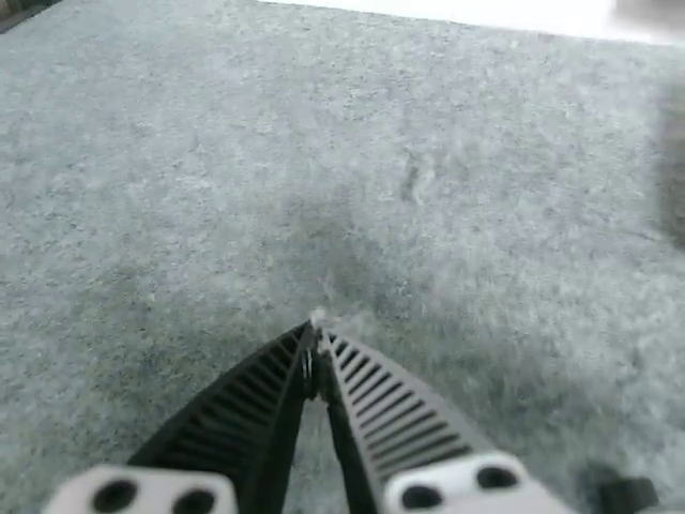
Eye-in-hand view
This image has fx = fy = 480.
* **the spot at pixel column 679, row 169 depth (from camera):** 28.1 cm.
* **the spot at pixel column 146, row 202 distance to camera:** 28.1 cm.
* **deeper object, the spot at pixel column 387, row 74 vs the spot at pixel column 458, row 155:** The spot at pixel column 387, row 74.
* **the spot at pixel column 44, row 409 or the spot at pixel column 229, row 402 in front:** The spot at pixel column 229, row 402.
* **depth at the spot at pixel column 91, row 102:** 35.1 cm.
